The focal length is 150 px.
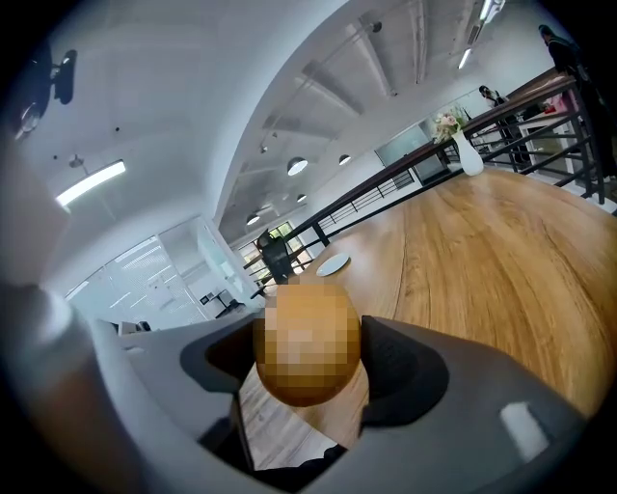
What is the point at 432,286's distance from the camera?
0.685 ft

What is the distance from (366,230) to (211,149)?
2484 millimetres

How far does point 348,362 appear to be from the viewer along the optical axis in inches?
2.62

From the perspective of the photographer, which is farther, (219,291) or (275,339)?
(219,291)

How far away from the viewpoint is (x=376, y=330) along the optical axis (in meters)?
0.069

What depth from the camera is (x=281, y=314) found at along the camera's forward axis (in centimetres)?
7.9

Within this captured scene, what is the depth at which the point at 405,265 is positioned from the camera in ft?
1.008

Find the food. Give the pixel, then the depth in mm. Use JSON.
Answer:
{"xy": [307, 350], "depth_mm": 66}

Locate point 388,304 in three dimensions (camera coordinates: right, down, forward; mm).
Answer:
(149, 113, 244)

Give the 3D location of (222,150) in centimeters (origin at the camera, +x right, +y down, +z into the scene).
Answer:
(-118.9, -128.4, 159.5)

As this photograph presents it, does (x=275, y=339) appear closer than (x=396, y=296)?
Yes

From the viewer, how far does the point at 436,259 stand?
0.828 ft

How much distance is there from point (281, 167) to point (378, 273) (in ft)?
19.430

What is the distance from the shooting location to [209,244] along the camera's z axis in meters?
2.892

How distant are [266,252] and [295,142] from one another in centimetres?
436.1

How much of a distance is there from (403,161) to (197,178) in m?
3.470

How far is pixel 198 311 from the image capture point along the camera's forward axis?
210.4cm

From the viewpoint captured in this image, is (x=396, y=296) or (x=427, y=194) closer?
(x=396, y=296)
